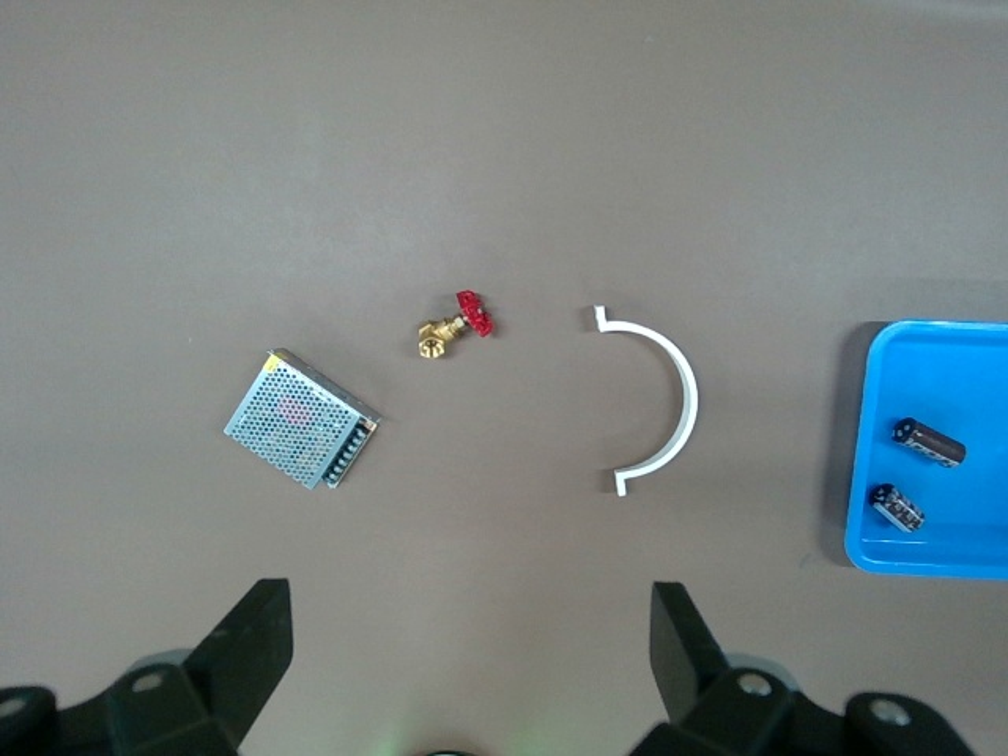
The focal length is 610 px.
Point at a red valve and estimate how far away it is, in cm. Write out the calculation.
Position in the image: (478, 318)
Edge pixels: (462, 292), (487, 334)
Span in the image = sqrt((487 - 462)^2 + (334 - 292)^2) = 49 px
True span ≈ 4.8 cm
Distance = focal length * true span / span in the image = 610 * 4.8 / 49 = 59.8 cm
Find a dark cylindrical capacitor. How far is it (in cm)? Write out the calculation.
Position in the image: (911, 432)
Edge pixels: (896, 425), (963, 460)
Span in the image = sqrt((963 - 896)^2 + (460 - 425)^2) = 76 px
True span ≈ 7.2 cm
Distance = focal length * true span / span in the image = 610 * 7.2 / 76 = 57.8 cm
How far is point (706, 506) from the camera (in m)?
0.659
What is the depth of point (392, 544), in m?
0.674
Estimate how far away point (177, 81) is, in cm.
60.9
